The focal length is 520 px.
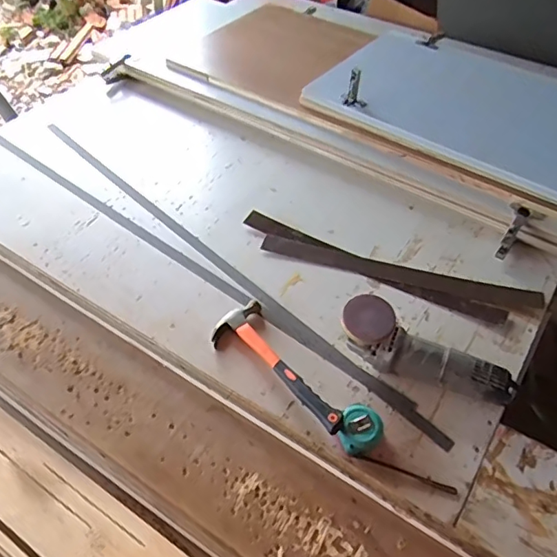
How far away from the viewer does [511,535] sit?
662mm

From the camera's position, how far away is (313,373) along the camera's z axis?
0.82 m

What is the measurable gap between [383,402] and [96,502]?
0.42 meters

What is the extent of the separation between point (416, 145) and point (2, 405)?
90.6cm

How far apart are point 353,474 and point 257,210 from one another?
0.58 metres

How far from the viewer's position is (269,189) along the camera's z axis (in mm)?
1134

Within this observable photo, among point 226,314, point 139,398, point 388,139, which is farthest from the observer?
point 388,139

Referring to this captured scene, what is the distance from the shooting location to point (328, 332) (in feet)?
2.88

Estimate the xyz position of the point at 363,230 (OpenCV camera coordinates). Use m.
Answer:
(0.173, -0.097, 1.062)

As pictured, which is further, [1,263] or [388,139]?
[388,139]

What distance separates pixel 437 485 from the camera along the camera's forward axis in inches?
27.58

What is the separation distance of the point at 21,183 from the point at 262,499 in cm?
85.5

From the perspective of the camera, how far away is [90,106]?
1437 millimetres

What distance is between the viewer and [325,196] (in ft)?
3.65

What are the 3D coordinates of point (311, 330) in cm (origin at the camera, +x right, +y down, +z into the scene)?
(5.6, 8.7, 88.0)

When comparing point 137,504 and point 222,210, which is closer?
point 137,504

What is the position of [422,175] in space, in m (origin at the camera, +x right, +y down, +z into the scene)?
(0.300, -0.214, 1.083)

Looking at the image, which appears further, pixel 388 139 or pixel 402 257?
pixel 388 139

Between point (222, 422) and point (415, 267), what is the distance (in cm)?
46.5

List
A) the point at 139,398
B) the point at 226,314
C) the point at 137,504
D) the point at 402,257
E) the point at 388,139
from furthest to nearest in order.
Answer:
the point at 388,139 → the point at 402,257 → the point at 226,314 → the point at 139,398 → the point at 137,504

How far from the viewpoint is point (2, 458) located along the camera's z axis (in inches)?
28.27

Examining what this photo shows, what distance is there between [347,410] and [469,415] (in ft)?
0.62

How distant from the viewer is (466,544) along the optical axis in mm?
617
